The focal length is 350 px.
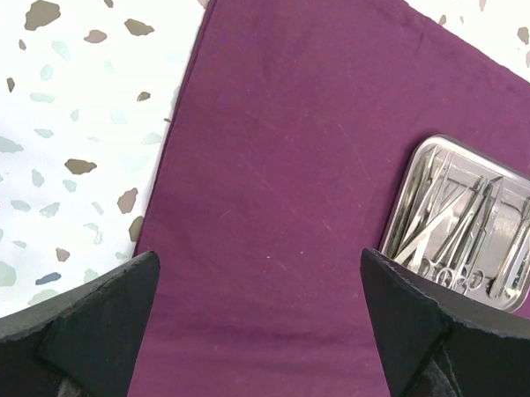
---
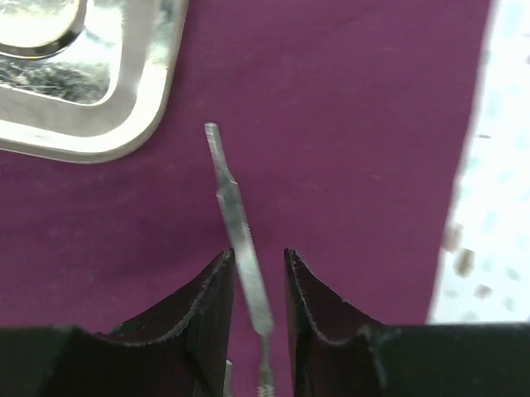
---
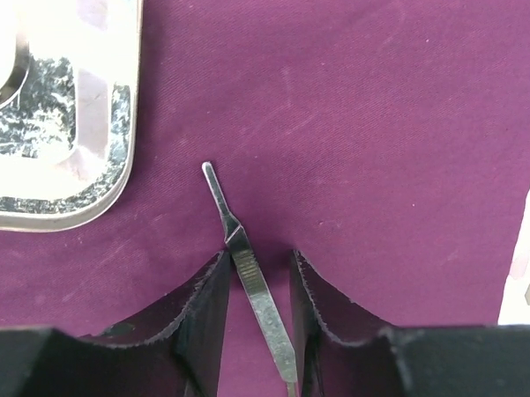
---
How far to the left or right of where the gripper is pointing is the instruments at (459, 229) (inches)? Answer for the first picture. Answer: 8.2 inches to the right.
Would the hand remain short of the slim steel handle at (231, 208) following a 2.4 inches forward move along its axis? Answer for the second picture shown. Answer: No.
